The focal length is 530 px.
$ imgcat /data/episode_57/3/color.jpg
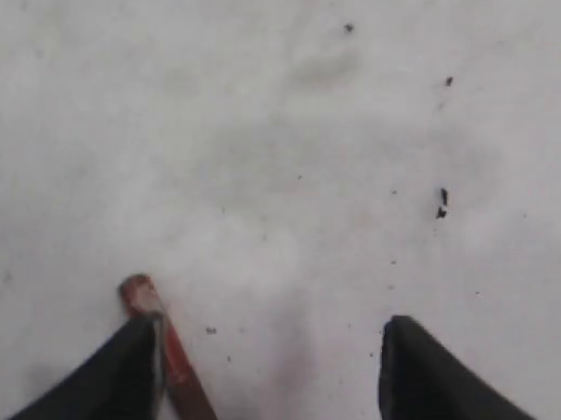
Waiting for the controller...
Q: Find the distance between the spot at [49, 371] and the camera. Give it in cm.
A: Approximately 15.2 cm.
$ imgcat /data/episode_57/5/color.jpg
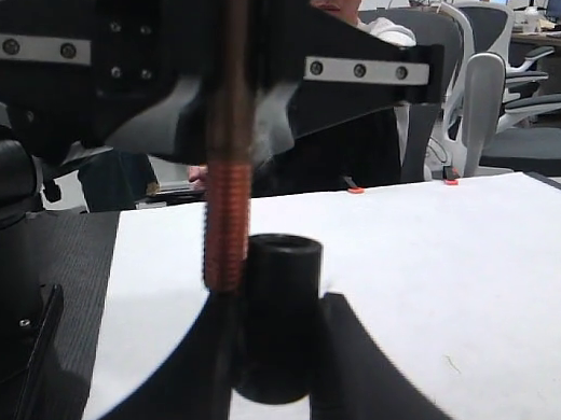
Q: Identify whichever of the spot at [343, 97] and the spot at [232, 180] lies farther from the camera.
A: The spot at [343, 97], I'd say.
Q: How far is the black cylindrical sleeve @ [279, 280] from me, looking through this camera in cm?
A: About 10.7 cm from the camera.
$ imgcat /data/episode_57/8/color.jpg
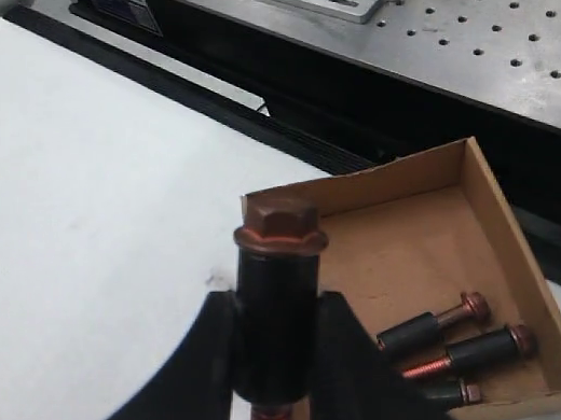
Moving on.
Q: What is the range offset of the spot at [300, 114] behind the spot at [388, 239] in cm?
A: Roughly 8.9 cm farther from the camera.
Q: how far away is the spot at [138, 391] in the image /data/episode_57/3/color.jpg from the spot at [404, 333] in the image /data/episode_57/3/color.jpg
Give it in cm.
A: Estimated: 4.8 cm.
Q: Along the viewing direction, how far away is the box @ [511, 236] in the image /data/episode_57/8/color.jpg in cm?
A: Somewhere near 30.2 cm.
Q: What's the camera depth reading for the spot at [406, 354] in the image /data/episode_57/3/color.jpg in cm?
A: Its depth is about 9.5 cm.
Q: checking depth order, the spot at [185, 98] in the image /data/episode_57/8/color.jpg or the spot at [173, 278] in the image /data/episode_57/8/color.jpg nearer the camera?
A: It's the spot at [173, 278] in the image /data/episode_57/8/color.jpg.
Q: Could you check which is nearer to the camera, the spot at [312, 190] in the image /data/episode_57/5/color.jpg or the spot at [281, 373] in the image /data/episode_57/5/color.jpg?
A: The closer one is the spot at [281, 373] in the image /data/episode_57/5/color.jpg.
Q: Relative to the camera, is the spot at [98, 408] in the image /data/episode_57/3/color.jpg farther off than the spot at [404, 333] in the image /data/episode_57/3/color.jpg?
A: no
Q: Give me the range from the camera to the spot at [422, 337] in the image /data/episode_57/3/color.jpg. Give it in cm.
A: Estimated at 9.9 cm.
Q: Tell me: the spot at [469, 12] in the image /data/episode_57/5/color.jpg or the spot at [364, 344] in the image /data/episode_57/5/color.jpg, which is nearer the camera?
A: The spot at [364, 344] in the image /data/episode_57/5/color.jpg, I think.
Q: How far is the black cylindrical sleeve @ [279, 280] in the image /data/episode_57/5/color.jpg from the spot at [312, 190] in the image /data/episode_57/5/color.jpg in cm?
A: approx 78.3 cm
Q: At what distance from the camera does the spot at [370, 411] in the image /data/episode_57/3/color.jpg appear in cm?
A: 18.6 cm from the camera.
